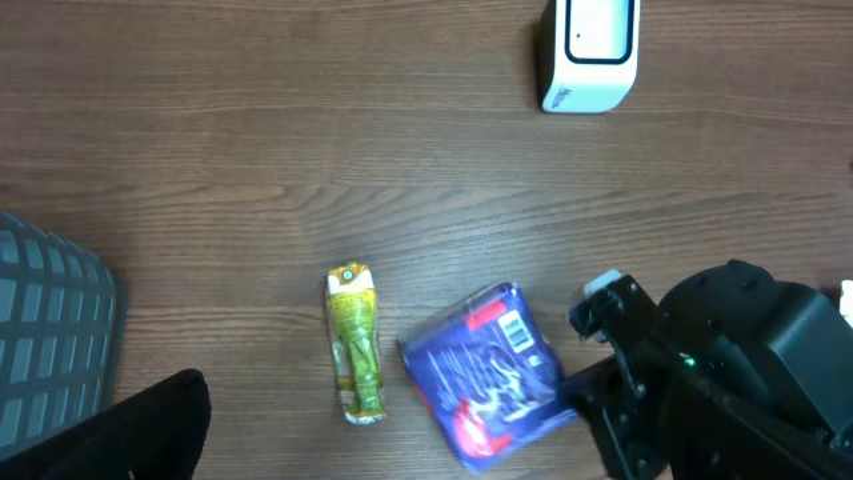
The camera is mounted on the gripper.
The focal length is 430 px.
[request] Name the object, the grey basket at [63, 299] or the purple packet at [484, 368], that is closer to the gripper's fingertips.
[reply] The purple packet
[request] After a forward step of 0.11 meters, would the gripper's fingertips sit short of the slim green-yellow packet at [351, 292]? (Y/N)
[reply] Y
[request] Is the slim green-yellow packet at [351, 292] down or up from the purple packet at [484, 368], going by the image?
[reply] Up
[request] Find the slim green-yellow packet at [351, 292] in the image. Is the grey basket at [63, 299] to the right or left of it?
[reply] Left
